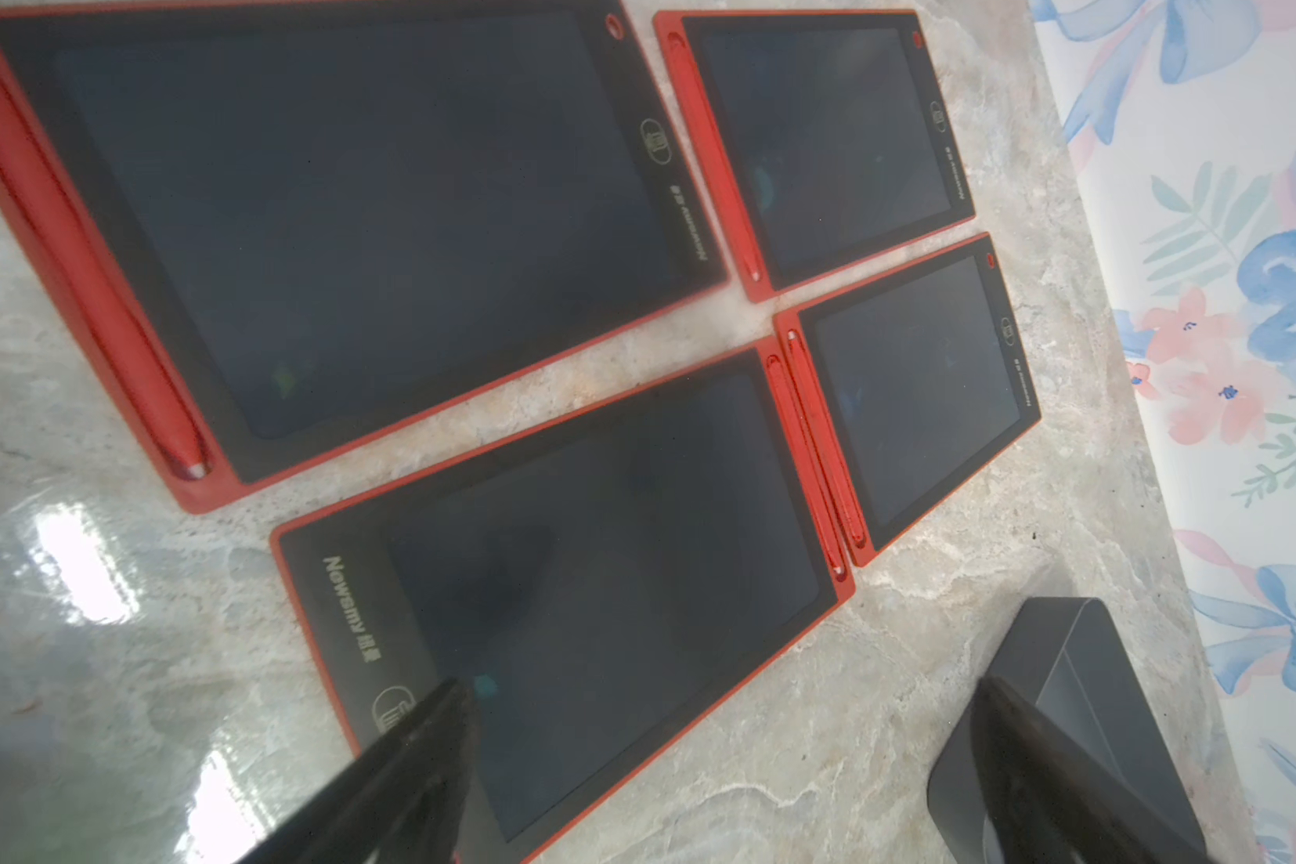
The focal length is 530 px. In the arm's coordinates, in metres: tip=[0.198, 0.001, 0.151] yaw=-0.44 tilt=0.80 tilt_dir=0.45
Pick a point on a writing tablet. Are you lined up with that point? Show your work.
Writing tablet: pixel (593, 568)
Spot straight below the gripper: (538, 575)
Error right in the image: about 0.023 m
Error up in the image: about 0.001 m
Image right, in the arm's axes = (cos(yaw), sin(yaw)) = (cos(-0.44), sin(-0.44)) = (0.905, -0.426)
Image up, in the arm's axes = (-sin(yaw), cos(yaw)) = (0.426, 0.905)
Move = error right * image right + error up * image up = 0.023 * (0.905, -0.426) + 0.001 * (0.426, 0.905) = (0.021, -0.009) m
New position = tip + move = (0.198, 0.001) + (0.021, -0.009) = (0.219, -0.008) m
Length of the move = sqrt(0.021^2 + (-0.009)^2) = 0.023 m
Lined up (within 0.02 m)? 0.023 >= 0.02, so no
